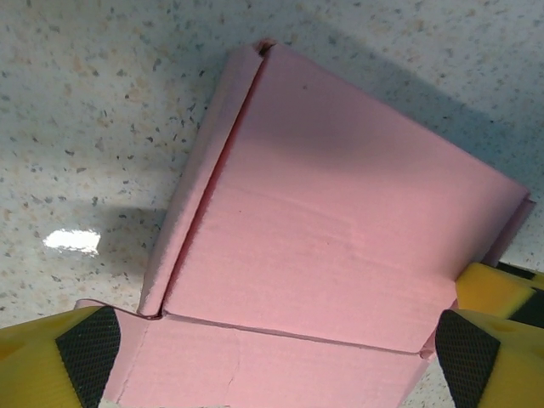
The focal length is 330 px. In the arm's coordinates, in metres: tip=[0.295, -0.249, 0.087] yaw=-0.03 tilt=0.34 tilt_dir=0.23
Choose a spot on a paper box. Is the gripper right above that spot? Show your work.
Paper box: pixel (325, 223)
Spot straight below the gripper: (246, 261)
Offset right in the image ≈ 0.033 m
Offset up in the image ≈ 0.011 m
Image right, in the arm's axes = (cos(yaw), sin(yaw)) = (cos(-0.03), sin(-0.03)) = (1.000, -0.030)
Image up, in the arm's axes = (-sin(yaw), cos(yaw)) = (0.030, 1.000)
Move = offset right × image right + offset up × image up = 0.033 × (1.000, -0.030) + 0.011 × (0.030, 1.000) = (0.033, 0.010) m
Goal = tip + move = (0.295, -0.249) + (0.033, 0.010) = (0.328, -0.239) m
Length of the move = √(0.033² + 0.010²) = 0.034 m
Lined up (within 0.02 m)? 0.034 ≥ 0.02, so no
